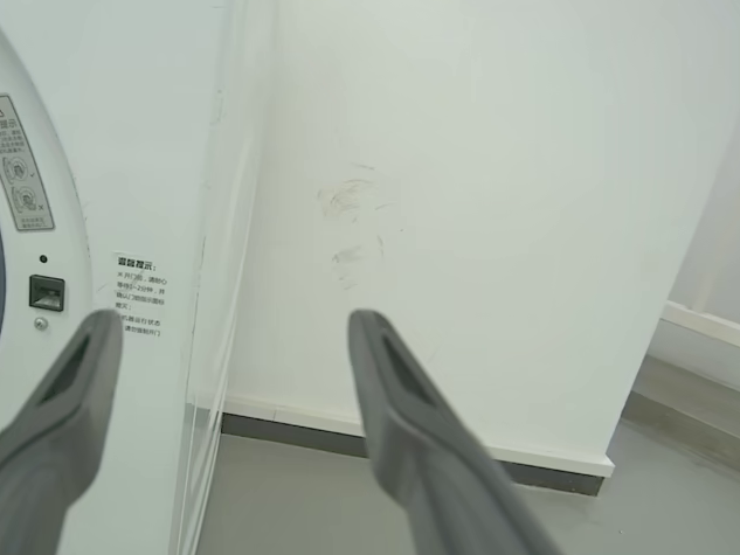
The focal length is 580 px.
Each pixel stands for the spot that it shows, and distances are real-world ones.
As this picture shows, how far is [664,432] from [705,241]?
18.01 inches

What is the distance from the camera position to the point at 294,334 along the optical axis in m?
1.005

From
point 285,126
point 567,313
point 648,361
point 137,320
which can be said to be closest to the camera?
point 137,320

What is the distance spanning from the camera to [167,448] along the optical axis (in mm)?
358

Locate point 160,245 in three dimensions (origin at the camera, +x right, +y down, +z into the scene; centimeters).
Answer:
(-11.7, -1.9, 31.3)

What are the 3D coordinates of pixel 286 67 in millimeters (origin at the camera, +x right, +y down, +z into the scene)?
(-120, -305, 843)

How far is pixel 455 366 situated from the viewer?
1045mm

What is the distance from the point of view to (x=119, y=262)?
31.3 centimetres

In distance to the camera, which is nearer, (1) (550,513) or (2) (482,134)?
(2) (482,134)

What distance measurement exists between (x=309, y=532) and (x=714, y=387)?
4.085 ft

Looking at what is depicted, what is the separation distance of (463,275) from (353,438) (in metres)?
0.350

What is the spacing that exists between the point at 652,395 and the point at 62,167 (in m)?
1.540

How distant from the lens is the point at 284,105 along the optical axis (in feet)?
2.851

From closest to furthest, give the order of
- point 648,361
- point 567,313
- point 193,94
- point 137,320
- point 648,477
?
point 193,94 < point 137,320 < point 567,313 < point 648,477 < point 648,361

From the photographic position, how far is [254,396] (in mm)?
1038

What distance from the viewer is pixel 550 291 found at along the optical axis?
40.16 inches

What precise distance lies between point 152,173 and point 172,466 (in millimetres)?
195

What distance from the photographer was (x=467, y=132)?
929 millimetres

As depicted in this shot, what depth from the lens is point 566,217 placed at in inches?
38.79

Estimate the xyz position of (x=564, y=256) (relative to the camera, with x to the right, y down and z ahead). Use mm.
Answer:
(294, -32, 1003)

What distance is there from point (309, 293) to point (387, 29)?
1.377ft

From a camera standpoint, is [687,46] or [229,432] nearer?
[687,46]

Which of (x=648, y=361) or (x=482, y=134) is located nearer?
(x=482, y=134)
